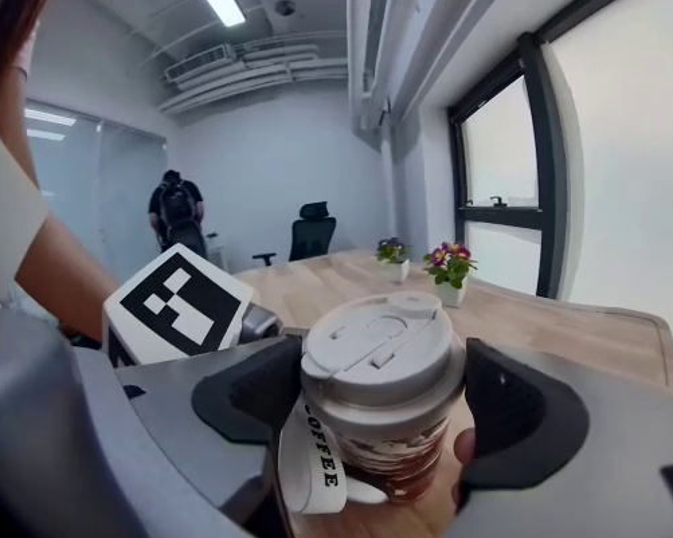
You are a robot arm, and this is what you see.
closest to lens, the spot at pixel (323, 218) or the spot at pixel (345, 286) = the spot at pixel (345, 286)
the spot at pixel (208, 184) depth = 2.70 m
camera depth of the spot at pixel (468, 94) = 0.90 m
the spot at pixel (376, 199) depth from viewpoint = 2.56 m
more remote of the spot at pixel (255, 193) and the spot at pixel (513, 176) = the spot at pixel (255, 193)
